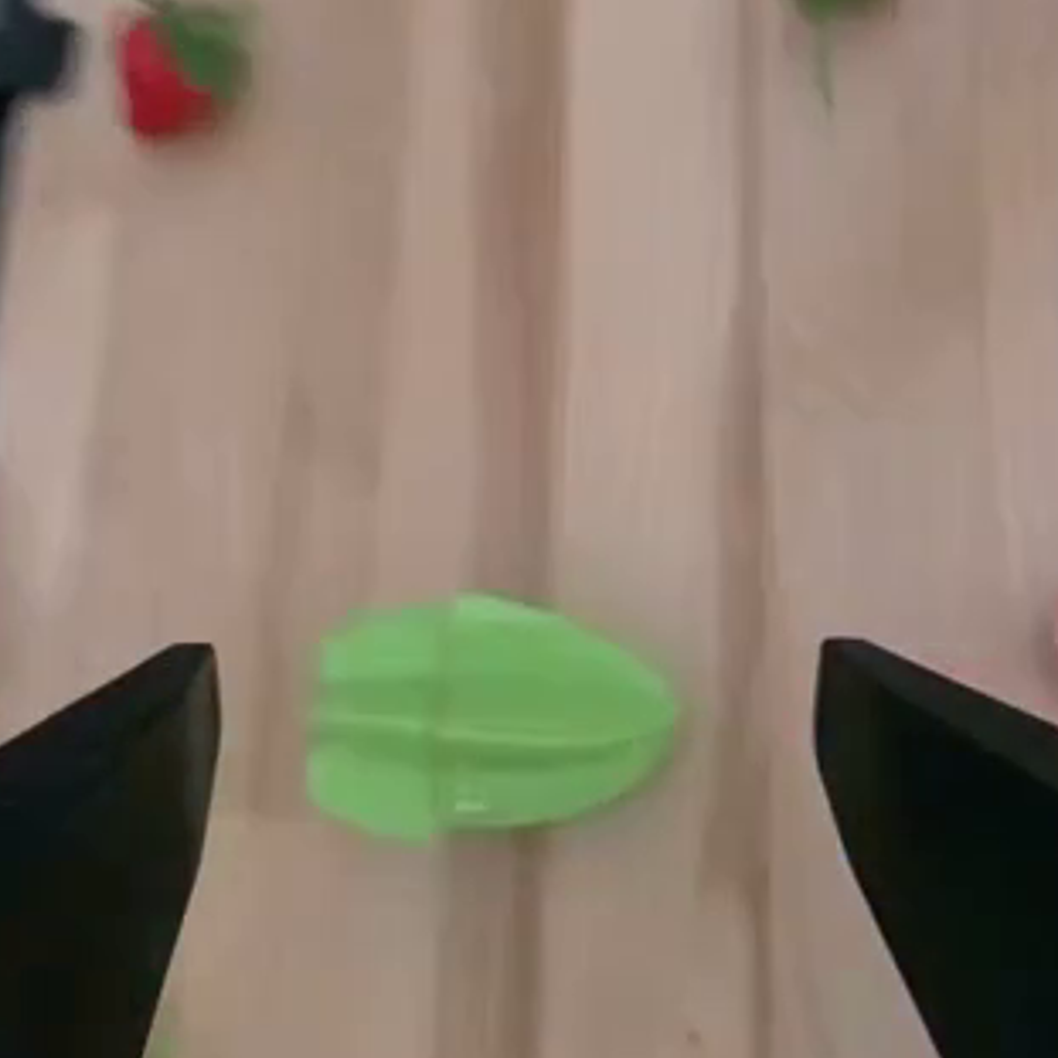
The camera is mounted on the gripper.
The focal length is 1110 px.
Query: Would the strawberry seen at (178, 39) make it through a 2 cm-wide passage?
A. Yes
B. No
Result: B
